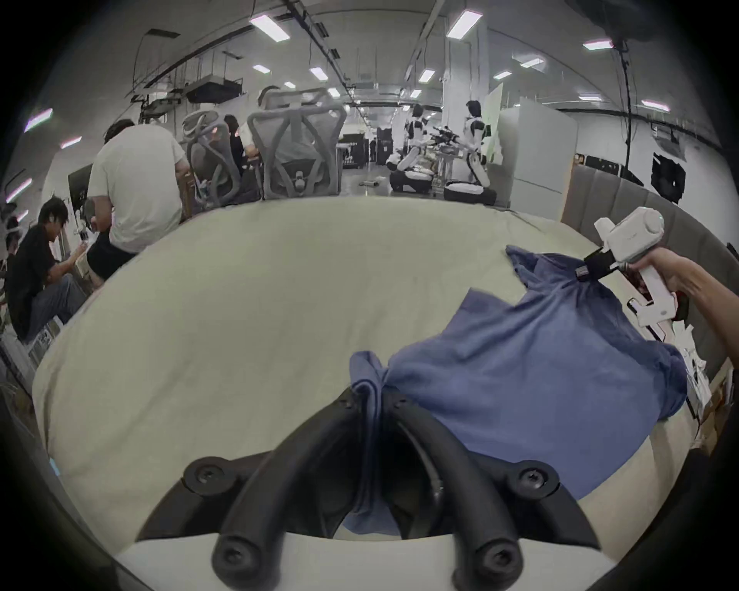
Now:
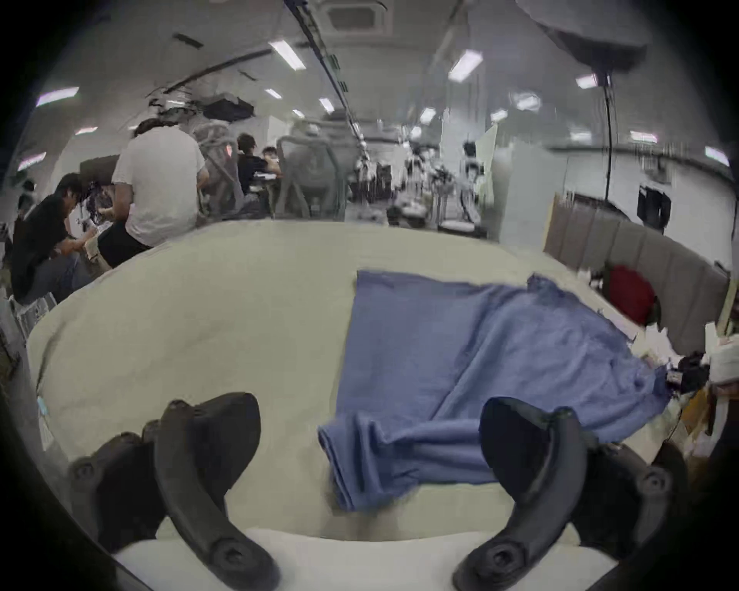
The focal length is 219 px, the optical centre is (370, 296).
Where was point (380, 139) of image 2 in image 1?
[378, 103]
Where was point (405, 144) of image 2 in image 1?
[405, 107]
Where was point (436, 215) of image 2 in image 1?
[442, 177]
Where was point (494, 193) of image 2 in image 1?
[502, 154]
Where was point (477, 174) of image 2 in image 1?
[483, 135]
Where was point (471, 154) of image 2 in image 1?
[476, 114]
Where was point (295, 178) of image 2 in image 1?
[275, 156]
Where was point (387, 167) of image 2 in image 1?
[388, 131]
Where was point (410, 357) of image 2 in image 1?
hidden
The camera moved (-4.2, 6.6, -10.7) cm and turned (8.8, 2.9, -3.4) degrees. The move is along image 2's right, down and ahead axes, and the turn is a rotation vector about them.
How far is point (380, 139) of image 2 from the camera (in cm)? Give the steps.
In image 1: (378, 103)
Lens distortion: too large to triangulate
Depth by eye ≈ 588.5 cm
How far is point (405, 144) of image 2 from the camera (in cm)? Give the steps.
In image 1: (405, 107)
Lens distortion: too large to triangulate
Depth by eye ≈ 584.3 cm
